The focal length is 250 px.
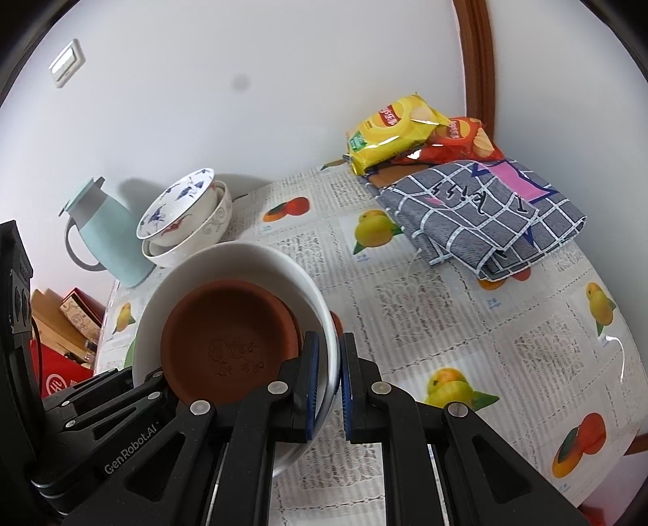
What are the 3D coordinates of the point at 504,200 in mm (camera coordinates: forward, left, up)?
(270, -239, 103)

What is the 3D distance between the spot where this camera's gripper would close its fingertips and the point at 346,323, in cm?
13.6

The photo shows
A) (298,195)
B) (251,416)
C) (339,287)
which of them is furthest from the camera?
(298,195)

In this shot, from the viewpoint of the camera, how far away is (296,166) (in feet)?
1.587

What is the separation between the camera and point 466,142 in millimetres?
321

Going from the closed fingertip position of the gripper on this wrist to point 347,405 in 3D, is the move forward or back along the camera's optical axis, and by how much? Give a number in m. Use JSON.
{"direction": "back", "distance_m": 0.054}

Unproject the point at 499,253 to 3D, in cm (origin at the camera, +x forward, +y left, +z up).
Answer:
(23.6, -19.4, 2.6)

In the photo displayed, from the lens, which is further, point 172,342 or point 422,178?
point 422,178

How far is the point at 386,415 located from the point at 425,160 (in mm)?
415

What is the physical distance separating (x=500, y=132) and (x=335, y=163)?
1.356 feet

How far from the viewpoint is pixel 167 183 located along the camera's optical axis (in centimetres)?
42.3

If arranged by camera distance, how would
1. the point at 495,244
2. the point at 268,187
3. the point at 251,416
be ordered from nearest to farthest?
the point at 251,416 → the point at 495,244 → the point at 268,187

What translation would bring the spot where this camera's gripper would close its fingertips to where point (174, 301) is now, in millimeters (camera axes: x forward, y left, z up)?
(2, 95, 21)

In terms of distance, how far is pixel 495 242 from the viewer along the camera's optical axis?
0.763ft

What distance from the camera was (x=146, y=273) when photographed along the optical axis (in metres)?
0.418

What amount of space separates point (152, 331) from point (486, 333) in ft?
0.934

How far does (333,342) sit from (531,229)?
314 millimetres

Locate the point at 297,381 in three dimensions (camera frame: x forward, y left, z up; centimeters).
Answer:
(8.4, 1.2, -3.8)

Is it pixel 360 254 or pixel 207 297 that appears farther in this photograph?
pixel 360 254

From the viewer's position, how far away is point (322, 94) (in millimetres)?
383

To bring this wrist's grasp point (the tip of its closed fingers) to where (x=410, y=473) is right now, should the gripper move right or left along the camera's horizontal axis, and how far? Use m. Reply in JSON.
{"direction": "right", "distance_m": 0.018}

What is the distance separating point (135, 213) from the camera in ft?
1.429

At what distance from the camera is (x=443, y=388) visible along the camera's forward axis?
19.9 centimetres

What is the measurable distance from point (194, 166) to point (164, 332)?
0.441 meters

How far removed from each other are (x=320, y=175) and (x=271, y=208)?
117 mm

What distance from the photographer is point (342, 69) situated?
35.1 cm

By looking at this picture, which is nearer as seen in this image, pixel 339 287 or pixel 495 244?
pixel 495 244
